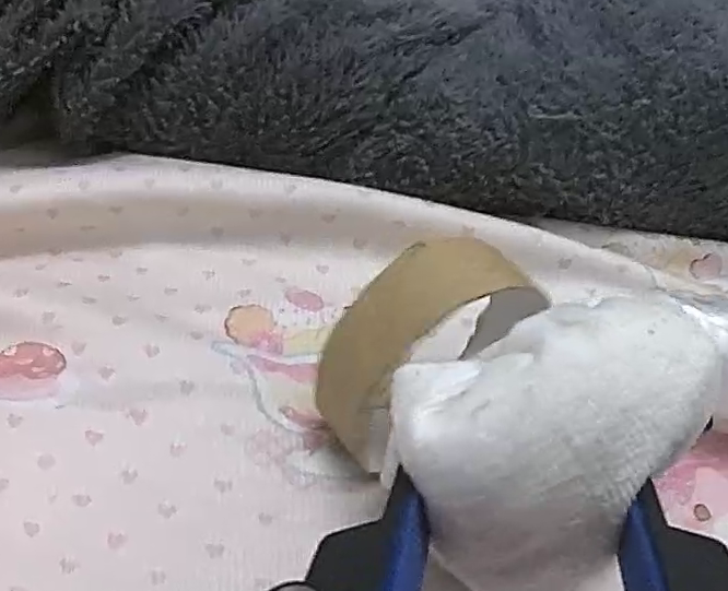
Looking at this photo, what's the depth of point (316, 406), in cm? ~16.4 centimetres
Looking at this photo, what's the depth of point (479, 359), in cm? ~11.0 centimetres
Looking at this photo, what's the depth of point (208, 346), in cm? ~17.1 centimetres
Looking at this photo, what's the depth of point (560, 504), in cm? ~9.7 centimetres
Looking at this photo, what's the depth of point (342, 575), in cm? ~8.8 centimetres
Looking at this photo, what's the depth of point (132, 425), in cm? ~15.1 centimetres
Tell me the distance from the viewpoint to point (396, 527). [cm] ~9.7 centimetres
